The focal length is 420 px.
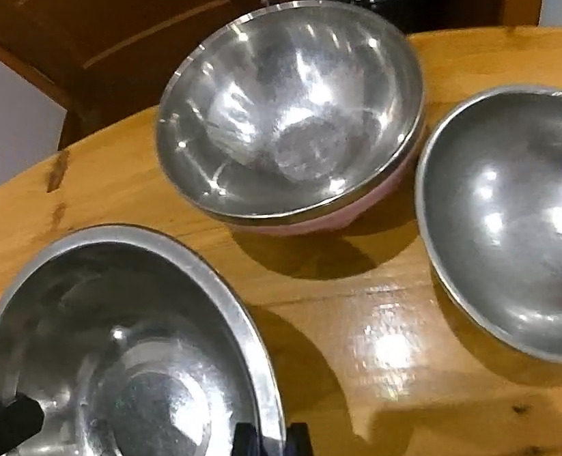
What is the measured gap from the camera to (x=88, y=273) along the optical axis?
153mm

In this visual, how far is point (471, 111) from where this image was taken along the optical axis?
152mm

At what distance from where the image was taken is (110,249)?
142 mm

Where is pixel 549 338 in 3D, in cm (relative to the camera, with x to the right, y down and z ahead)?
(9.5, 3.3, 12.2)

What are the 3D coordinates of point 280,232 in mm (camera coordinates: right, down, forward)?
(0, 2, 166)

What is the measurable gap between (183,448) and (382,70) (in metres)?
0.181

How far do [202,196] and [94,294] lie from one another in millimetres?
61

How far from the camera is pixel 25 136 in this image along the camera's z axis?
1.187 m

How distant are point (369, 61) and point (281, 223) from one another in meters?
0.086

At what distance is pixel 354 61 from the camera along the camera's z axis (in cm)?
17.9

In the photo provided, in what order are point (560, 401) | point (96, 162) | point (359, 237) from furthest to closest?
point (96, 162), point (359, 237), point (560, 401)

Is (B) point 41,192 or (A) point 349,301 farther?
(B) point 41,192

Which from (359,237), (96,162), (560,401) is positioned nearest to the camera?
(560,401)

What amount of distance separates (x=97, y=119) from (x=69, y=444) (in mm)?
1477

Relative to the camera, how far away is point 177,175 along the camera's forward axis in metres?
0.180

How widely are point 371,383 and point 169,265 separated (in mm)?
108

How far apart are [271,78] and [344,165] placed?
6.0 cm

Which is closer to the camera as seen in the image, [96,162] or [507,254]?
[507,254]

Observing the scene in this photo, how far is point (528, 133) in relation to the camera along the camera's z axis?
5.78 inches

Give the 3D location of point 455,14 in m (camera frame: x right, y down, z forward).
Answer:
(0.314, -0.414, 0.657)

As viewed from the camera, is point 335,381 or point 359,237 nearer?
point 335,381

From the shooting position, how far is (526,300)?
0.459 feet

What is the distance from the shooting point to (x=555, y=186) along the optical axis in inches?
5.78
